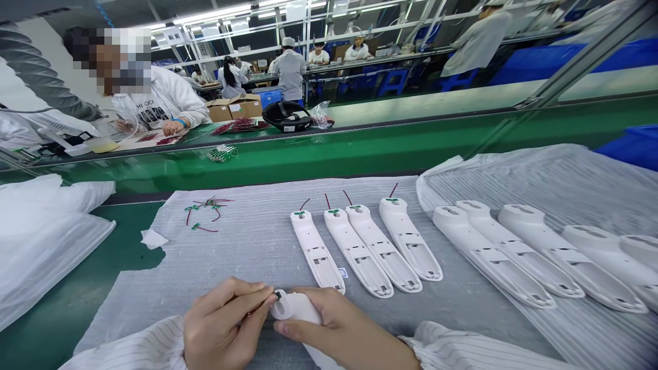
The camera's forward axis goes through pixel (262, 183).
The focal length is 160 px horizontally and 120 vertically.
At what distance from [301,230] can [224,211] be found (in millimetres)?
162

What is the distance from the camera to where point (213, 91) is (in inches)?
131.49

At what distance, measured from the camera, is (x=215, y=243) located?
0.919ft

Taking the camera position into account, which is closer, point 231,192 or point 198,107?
point 231,192

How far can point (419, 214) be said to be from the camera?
0.889ft

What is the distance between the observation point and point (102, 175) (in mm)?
913

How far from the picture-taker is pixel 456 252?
8.67 inches

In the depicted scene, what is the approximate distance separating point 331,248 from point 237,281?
0.163 m

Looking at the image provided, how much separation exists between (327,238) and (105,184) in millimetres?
537

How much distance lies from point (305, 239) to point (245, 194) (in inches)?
6.84

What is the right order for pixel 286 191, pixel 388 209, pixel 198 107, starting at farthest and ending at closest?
pixel 198 107, pixel 286 191, pixel 388 209

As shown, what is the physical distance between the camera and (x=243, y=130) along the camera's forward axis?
0.697m

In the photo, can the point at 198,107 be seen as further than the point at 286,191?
Yes

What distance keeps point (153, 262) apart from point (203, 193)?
189 mm

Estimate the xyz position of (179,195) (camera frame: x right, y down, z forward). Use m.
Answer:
(-0.197, 0.038, 0.383)

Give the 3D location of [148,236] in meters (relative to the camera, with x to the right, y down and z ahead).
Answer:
(-0.211, 0.132, 0.299)

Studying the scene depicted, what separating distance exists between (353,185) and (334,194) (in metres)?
0.052

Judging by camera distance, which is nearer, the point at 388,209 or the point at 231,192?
the point at 388,209

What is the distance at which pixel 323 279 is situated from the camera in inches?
8.48

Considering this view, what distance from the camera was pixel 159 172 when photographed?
2.808 ft

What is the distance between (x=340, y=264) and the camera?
0.745ft

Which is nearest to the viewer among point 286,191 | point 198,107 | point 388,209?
point 388,209

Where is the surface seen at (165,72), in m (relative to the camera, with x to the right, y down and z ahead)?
(-0.444, -0.671, 0.735)
